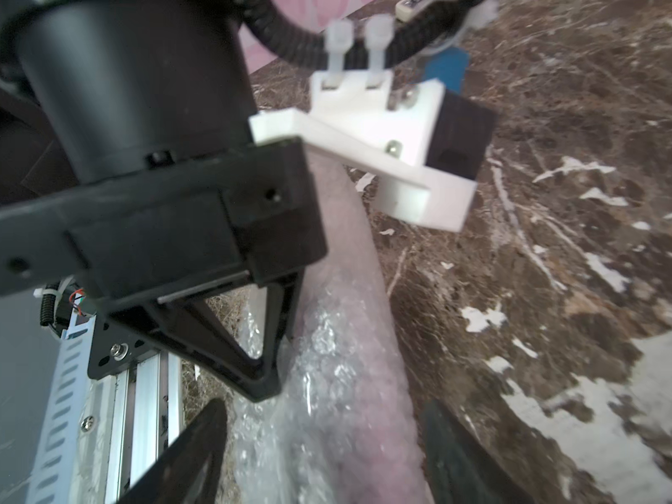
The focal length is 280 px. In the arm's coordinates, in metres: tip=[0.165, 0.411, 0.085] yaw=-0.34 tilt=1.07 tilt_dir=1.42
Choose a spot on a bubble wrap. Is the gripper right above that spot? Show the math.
Bubble wrap: at (339, 383)
Going straight down, the gripper lands at: (337, 418)
Error right in the image ≈ 0.002 m
Error up in the image ≈ 0.011 m
Image right, in the arm's axes = (cos(yaw), sin(yaw)) = (cos(-0.34), sin(-0.34)) = (0.943, -0.333)
Image up, in the arm's axes = (-sin(yaw), cos(yaw)) = (0.333, 0.943)
Move = error right × image right + error up × image up = 0.002 × (0.943, -0.333) + 0.011 × (0.333, 0.943) = (0.006, 0.010) m
New position = tip + move = (0.165, 0.411) + (0.006, 0.010) = (0.171, 0.421) m
Distance to move = √(0.006² + 0.010²) = 0.012 m
Lined up (within 0.02 m)? 0.012 < 0.02, so yes
